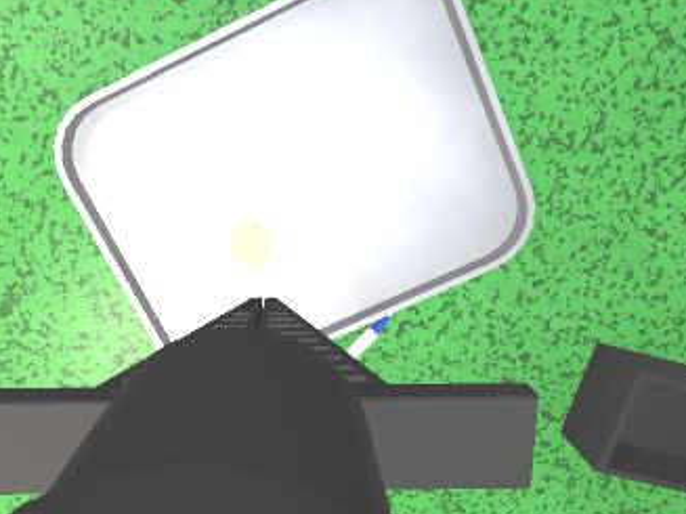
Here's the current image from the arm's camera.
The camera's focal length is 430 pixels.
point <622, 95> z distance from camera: 227mm
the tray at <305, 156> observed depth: 214mm
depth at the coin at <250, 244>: 222mm
